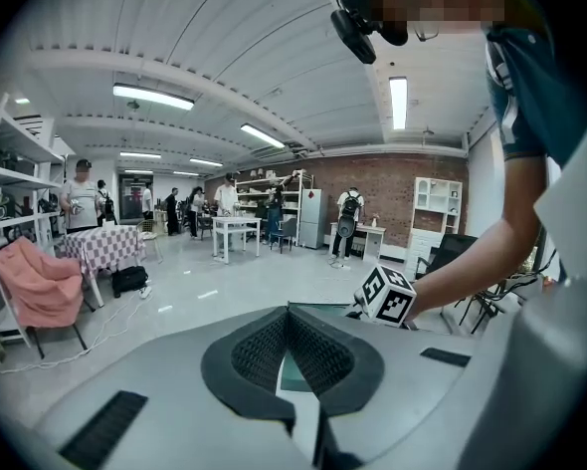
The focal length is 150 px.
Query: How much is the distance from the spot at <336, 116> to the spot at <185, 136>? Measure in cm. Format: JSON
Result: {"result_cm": 441}
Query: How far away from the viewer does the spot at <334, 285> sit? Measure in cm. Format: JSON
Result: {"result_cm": 258}
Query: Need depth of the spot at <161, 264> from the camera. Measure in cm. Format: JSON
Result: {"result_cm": 247}
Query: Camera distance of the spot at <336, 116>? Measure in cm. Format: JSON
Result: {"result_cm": 294}
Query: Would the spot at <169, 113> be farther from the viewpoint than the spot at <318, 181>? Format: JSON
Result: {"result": false}
